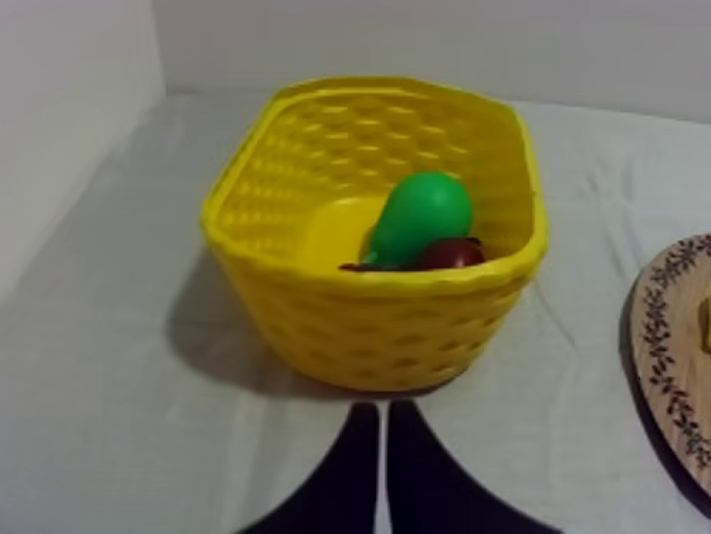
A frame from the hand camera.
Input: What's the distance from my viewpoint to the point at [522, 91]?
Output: 0.604m
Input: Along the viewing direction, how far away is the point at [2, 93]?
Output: 0.373m
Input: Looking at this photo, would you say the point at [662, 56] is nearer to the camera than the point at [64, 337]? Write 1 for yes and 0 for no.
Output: 0
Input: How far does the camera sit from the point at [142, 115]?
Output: 0.608m
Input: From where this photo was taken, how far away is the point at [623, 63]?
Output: 0.557m
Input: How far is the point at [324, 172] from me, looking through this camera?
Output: 0.436m
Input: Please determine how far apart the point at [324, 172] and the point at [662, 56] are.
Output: 0.436m
